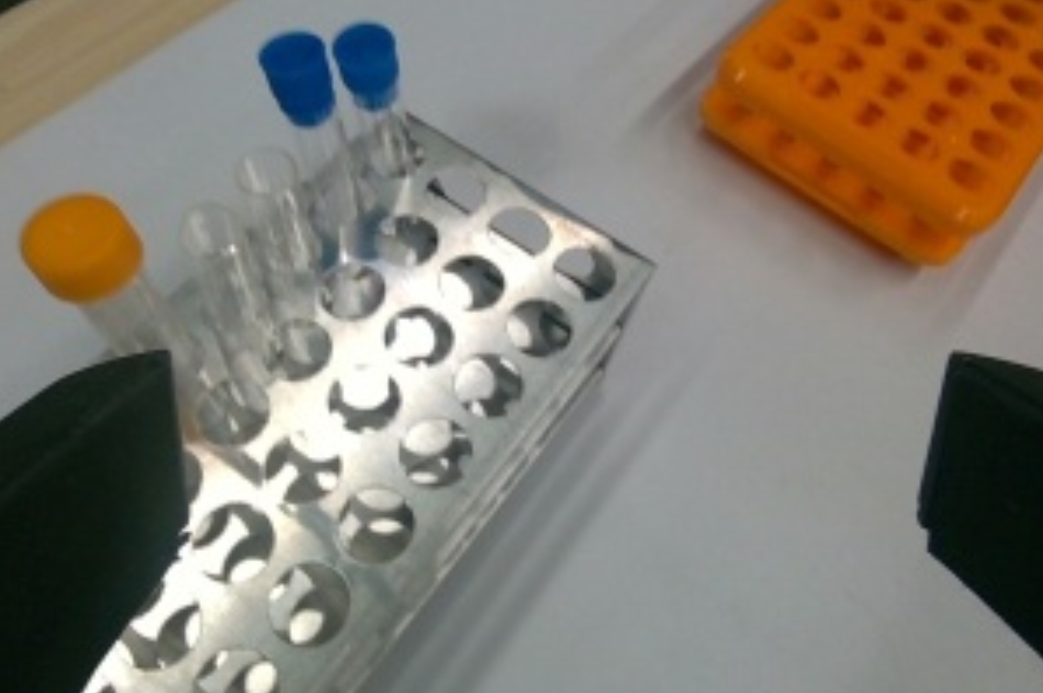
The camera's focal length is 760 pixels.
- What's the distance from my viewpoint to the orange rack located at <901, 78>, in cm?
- 31.6 cm
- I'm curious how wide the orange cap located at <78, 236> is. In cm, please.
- 1.9 cm
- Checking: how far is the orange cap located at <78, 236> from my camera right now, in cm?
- 15.0 cm
